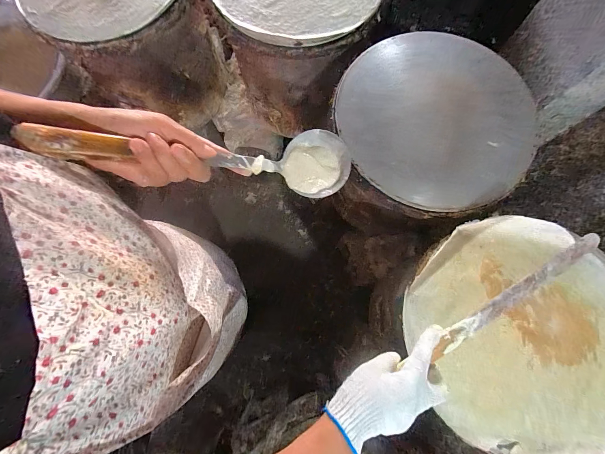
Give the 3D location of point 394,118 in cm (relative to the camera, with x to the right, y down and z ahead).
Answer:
(18.2, -21.6, 58.8)

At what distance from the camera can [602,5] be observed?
0.545 metres

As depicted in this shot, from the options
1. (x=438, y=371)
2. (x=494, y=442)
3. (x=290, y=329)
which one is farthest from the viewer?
(x=290, y=329)

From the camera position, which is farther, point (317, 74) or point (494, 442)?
point (317, 74)

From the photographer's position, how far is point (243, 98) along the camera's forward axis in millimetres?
1053

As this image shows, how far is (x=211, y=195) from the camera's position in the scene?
59.59 inches

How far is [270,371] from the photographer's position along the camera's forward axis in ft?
4.308

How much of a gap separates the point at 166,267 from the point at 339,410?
0.256 meters

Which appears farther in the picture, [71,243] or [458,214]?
[458,214]

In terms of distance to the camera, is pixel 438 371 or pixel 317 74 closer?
pixel 438 371

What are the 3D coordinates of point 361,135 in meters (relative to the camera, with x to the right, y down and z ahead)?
(0.117, -0.180, 0.585)

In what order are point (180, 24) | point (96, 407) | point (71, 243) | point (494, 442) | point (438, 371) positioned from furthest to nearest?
point (180, 24)
point (494, 442)
point (438, 371)
point (71, 243)
point (96, 407)

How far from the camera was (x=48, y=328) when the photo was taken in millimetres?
194

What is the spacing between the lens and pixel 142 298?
0.261 meters

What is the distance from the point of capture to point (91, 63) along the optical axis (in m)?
0.721

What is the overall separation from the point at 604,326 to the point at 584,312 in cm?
3.5

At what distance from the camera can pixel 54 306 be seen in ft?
0.671

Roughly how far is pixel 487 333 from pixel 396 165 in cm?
32.9

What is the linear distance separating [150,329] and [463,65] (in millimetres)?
715

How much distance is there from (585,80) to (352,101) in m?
0.460

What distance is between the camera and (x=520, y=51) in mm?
739

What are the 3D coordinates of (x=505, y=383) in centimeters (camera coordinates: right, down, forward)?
(32.6, 25.2, 47.7)

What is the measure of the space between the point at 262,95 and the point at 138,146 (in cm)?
64.1
